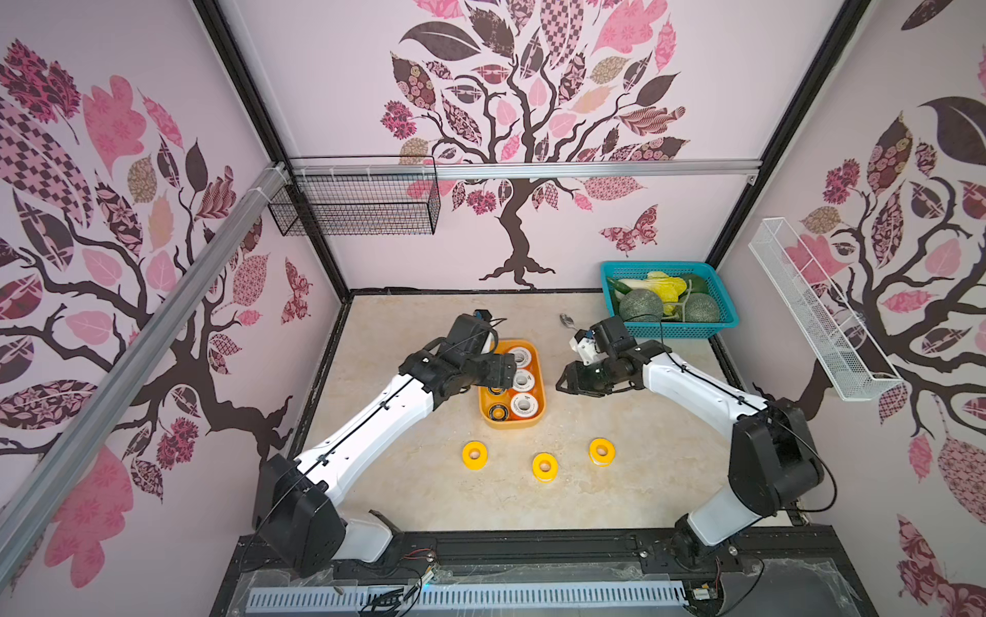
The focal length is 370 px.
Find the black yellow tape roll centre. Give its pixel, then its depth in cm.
(500, 412), 94.4 cm
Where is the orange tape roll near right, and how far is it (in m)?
(523, 405), 0.929 m
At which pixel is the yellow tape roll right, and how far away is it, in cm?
(602, 451), 88.8 cm
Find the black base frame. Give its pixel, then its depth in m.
(769, 568), 0.735 m
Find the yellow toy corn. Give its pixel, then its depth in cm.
(669, 289), 110.9 cm
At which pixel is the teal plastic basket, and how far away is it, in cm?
(728, 318), 104.4 cm
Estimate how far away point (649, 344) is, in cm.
66.8
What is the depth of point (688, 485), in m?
0.843
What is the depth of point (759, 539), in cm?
78.3
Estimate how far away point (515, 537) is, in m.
0.786
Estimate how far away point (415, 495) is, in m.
0.838
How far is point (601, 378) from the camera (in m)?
0.754
